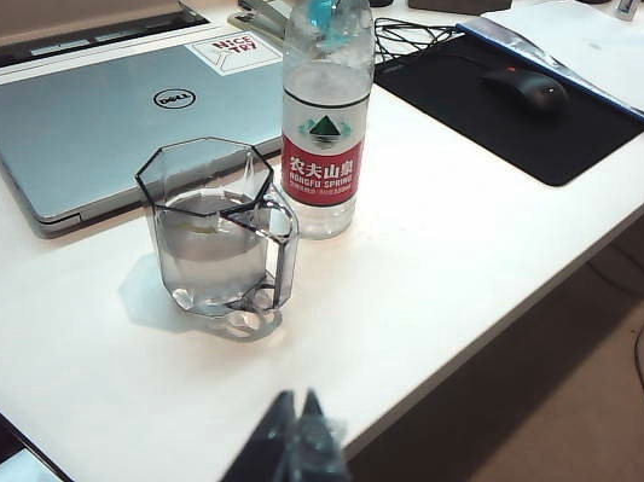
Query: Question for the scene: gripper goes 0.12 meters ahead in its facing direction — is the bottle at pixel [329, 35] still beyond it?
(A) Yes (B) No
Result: A
